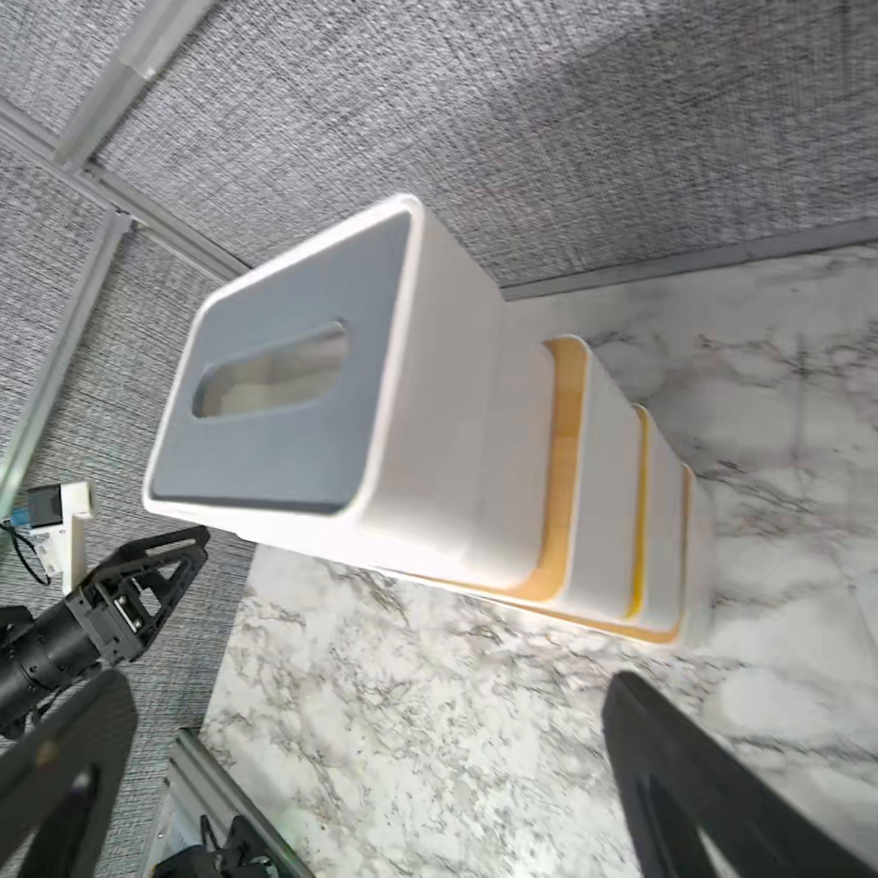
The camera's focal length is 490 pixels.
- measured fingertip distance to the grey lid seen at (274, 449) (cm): 11.6
